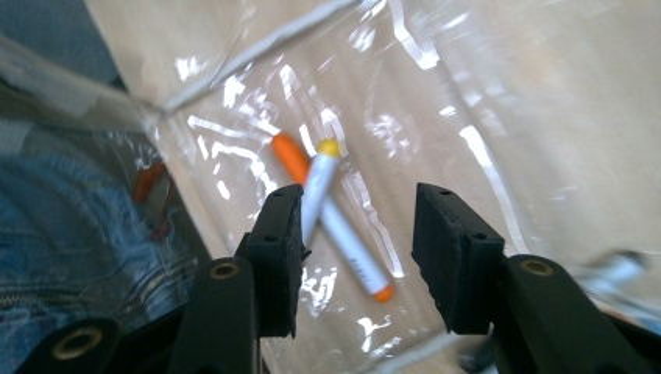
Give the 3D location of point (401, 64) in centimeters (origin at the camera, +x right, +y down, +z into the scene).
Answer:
(5.1, -8.7, 24.1)

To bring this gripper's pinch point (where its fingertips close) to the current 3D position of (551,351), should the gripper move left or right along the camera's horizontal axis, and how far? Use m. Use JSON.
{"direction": "right", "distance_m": 0.024}

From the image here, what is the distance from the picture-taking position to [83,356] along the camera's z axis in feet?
0.168

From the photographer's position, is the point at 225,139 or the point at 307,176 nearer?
the point at 307,176

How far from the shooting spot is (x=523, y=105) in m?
0.233

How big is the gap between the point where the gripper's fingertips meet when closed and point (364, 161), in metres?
0.132

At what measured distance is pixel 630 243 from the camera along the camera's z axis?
0.738ft

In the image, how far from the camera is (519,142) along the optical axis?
232 millimetres

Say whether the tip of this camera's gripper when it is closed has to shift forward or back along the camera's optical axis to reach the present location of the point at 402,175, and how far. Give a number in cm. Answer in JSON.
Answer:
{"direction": "forward", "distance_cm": 12.6}

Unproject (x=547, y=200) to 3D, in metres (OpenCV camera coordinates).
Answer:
(0.149, 0.009, 0.230)

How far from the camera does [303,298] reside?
0.241m

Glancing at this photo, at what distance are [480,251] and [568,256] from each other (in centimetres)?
20.6

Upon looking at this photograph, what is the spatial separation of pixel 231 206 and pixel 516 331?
21.4cm

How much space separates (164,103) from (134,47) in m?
0.052

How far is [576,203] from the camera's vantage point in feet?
0.749

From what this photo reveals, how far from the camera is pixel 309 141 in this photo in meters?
0.244

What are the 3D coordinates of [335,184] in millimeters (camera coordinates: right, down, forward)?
(4, -2, 242)

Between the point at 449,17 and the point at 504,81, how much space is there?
0.059 metres

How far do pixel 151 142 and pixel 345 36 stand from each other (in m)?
0.165

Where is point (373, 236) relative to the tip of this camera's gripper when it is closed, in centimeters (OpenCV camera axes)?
(2.2, 2.8, 12.6)

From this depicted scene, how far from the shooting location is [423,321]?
234 mm

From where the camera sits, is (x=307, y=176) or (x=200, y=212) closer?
(x=307, y=176)

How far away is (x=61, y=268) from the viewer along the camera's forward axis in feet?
0.778

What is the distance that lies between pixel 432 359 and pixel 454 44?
0.220 meters
